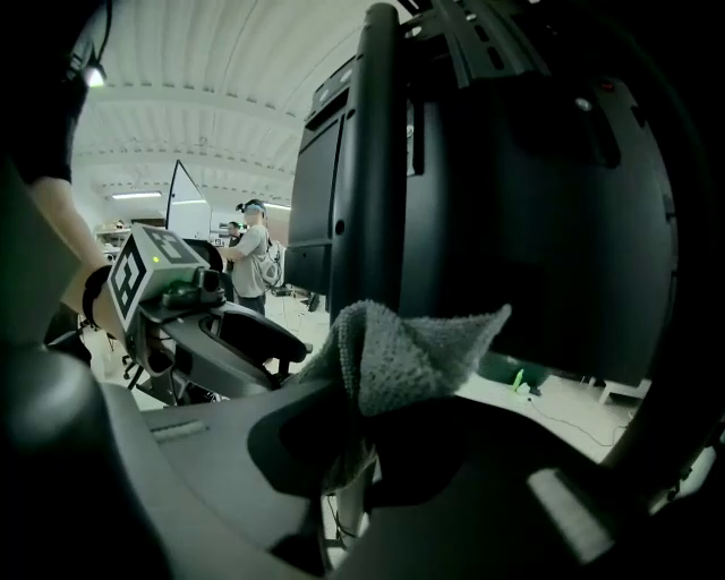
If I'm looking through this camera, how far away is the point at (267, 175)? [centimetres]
276.7 cm

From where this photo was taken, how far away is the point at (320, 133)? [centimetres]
37.8 cm

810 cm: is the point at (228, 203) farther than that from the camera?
no

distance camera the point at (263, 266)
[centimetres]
131.8 cm

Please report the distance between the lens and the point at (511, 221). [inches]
4.5 in

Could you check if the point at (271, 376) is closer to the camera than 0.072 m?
no

